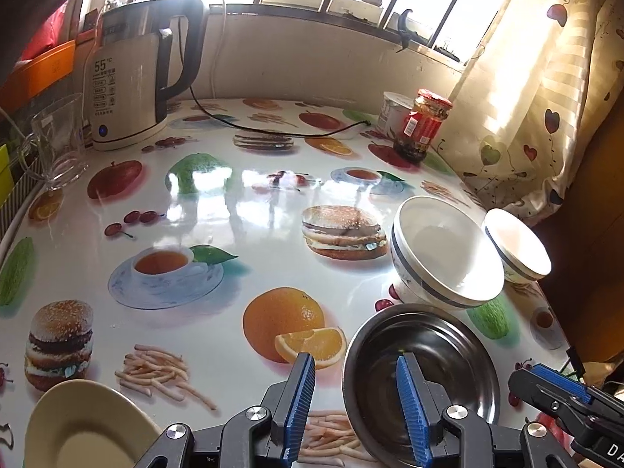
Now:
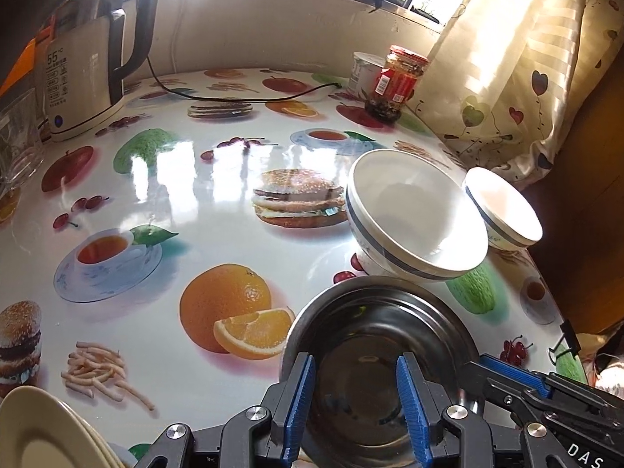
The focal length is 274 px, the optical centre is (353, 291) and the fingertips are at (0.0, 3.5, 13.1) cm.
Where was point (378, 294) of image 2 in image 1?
[415, 319]
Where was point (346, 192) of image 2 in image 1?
[390, 230]
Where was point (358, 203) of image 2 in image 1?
[402, 241]
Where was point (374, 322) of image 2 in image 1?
[411, 342]
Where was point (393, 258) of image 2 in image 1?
[429, 288]
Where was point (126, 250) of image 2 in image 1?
[187, 266]
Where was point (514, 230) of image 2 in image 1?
[525, 265]
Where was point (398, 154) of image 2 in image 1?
[433, 201]
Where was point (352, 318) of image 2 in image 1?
[395, 339]
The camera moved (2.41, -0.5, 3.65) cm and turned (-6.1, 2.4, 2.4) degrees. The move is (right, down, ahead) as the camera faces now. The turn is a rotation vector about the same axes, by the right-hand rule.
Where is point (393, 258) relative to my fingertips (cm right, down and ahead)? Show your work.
In image 1: (429, 288)
Lens distortion: too large to triangulate
Depth ~ 15.6 cm
Right of the camera = (x - centre x) * depth / focal length = (393 - 353) * 15.6 / 274 = 2.3 cm
Down from the camera = (y - centre y) * depth / focal length = (258 - 291) * 15.6 / 274 = -1.9 cm
Offset = (right, down, depth) - fingertips = (2.3, -1.9, 15.6) - (0.0, 3.5, 13.1) = (2.3, -5.4, 2.5) cm
Between the fingers? no
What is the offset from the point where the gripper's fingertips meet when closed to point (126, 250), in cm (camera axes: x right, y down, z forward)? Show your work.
In image 1: (187, 266)
Lens distortion: too large to triangulate
Depth ~ 15.6 cm
Right of the camera ~ -17.5 cm
Down from the camera ~ -3.2 cm
Offset = (right, down, depth) - fingertips = (-17.5, -3.2, 15.6) - (0.0, 3.5, 13.1) = (-17.5, -6.7, 2.5) cm
Between the fingers? no
